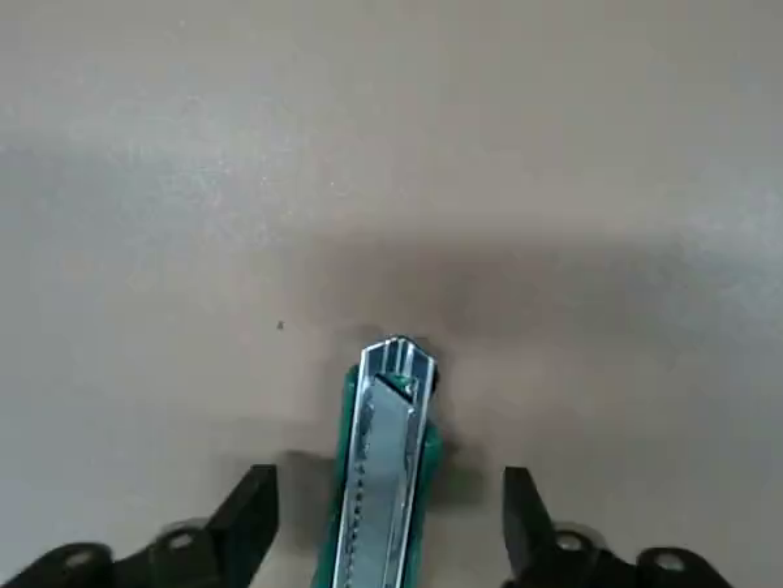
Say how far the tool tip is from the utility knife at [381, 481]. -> I estimate 11 mm.
